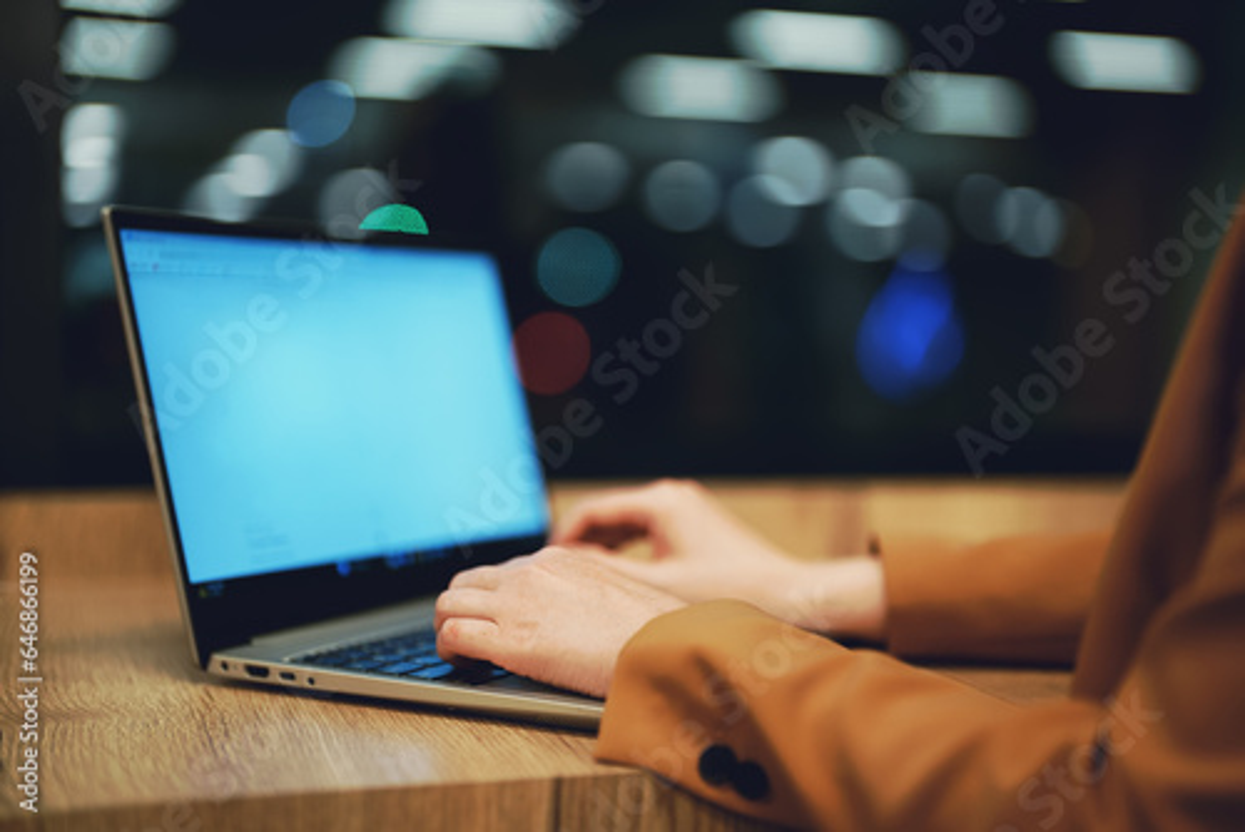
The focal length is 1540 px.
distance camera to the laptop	73.8 centimeters.
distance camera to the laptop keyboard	66.2 centimeters.
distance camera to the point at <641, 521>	85.7 centimeters.
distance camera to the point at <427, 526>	79.0 centimeters.
